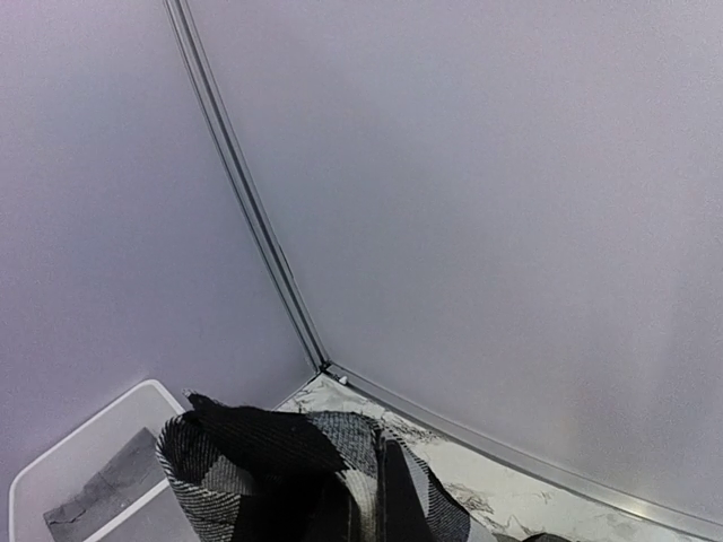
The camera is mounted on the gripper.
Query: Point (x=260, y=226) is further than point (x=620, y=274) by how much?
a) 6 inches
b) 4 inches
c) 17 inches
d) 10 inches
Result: c
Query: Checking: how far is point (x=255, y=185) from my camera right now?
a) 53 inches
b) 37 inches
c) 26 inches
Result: c
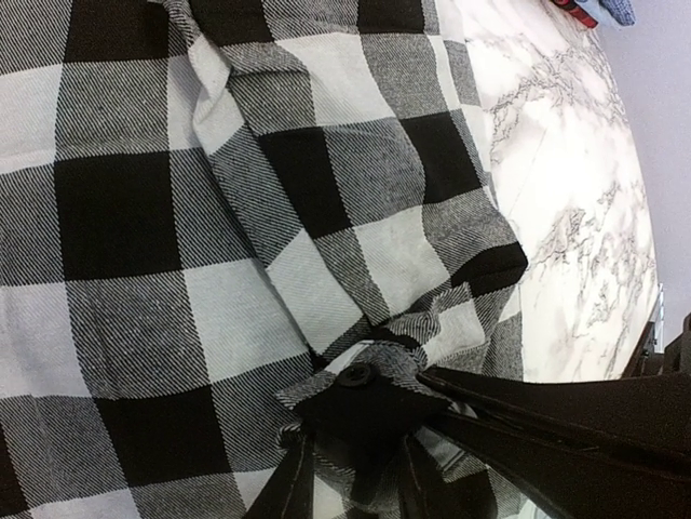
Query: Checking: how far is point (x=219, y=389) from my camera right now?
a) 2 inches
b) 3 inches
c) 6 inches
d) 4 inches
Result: d
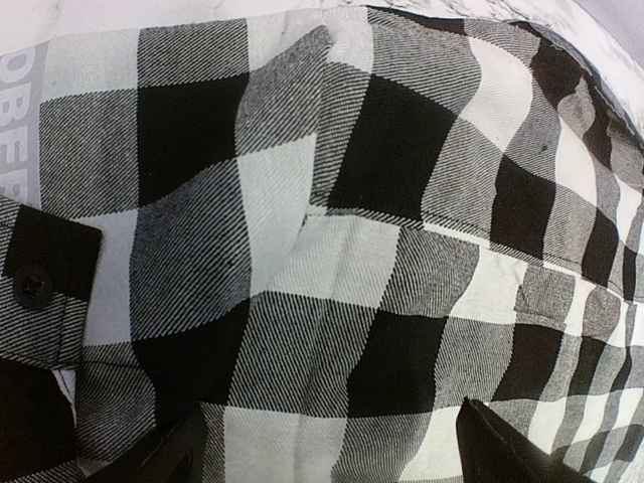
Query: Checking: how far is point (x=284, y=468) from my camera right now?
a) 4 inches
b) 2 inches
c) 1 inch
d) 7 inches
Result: a
